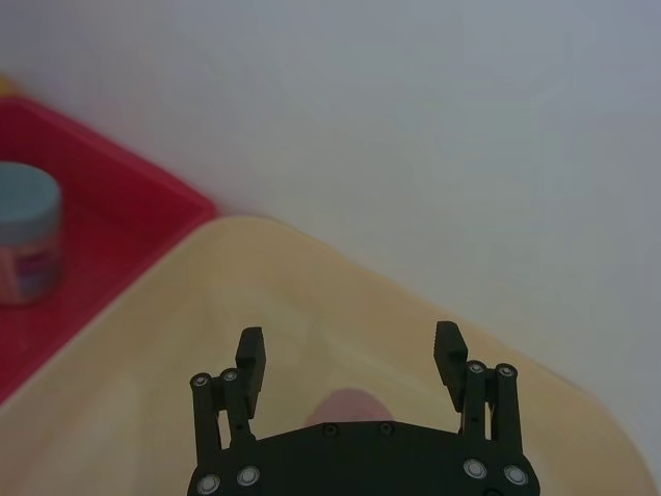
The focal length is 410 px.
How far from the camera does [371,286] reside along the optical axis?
0.962ft

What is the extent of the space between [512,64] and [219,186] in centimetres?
21.1

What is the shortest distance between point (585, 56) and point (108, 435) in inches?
12.28

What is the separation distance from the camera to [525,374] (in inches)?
11.66

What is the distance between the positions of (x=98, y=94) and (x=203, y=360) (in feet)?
0.696

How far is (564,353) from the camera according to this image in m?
0.281

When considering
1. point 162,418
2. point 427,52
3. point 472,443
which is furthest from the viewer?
point 162,418

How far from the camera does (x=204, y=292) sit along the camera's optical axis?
0.992 feet

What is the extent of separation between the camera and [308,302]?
0.313m

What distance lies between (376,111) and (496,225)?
0.329 feet

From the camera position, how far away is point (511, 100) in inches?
8.18

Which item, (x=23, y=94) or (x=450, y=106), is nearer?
(x=450, y=106)

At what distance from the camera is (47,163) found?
0.315m

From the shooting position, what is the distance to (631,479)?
30.2cm

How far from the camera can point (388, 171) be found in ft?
0.844

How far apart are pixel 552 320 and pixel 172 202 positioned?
28.1cm

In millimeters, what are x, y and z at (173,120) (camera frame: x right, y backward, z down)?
(-114, -296, -93)

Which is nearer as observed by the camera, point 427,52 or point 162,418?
point 427,52

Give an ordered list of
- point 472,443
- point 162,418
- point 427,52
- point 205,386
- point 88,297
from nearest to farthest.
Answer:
point 472,443 < point 205,386 < point 427,52 < point 162,418 < point 88,297

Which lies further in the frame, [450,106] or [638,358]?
[638,358]

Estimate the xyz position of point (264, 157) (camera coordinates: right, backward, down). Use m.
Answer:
(-0.046, -0.287, -0.063)

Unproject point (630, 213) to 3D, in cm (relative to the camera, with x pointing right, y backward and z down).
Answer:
(16.0, -21.6, -1.8)

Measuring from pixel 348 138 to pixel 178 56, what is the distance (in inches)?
5.00
